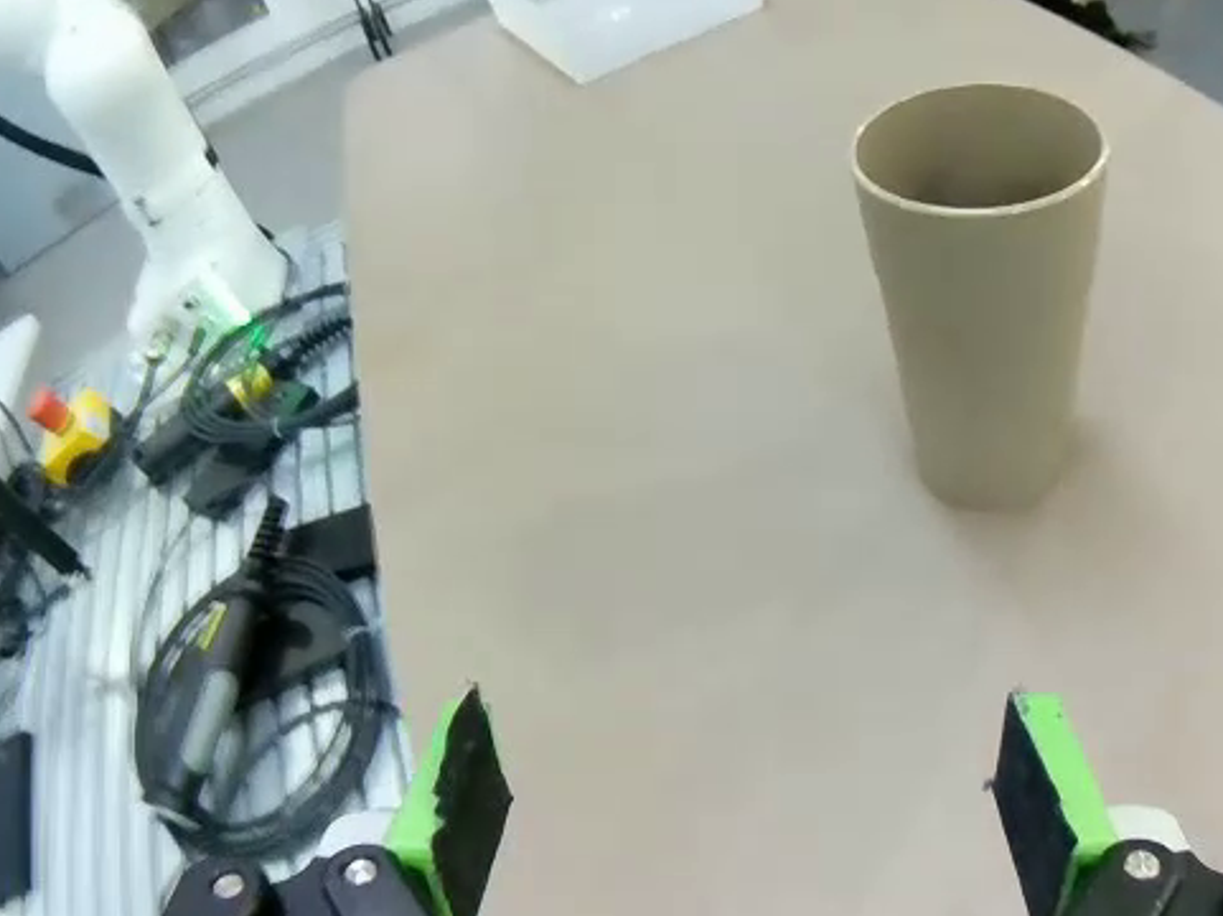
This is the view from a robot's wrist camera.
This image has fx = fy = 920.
If I add a logo on one half, which half keeps it off the tan cup, right or left?
left
If the camera had to face the tan cup squarely, which way would it rotate, left or right?
right
